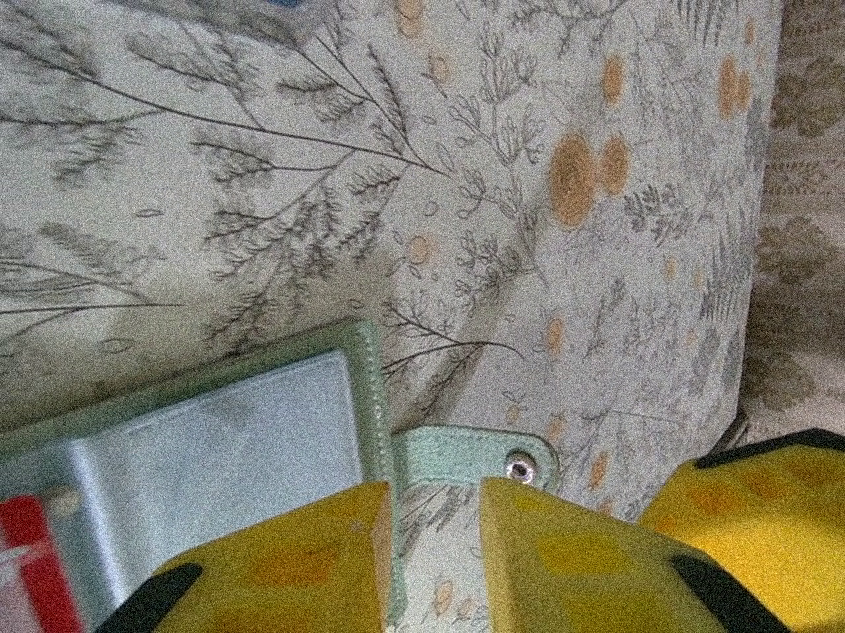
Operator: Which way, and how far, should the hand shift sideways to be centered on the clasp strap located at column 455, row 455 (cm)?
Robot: Right: 0.7cm
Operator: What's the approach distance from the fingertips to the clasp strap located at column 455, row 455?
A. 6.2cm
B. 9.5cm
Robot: A.
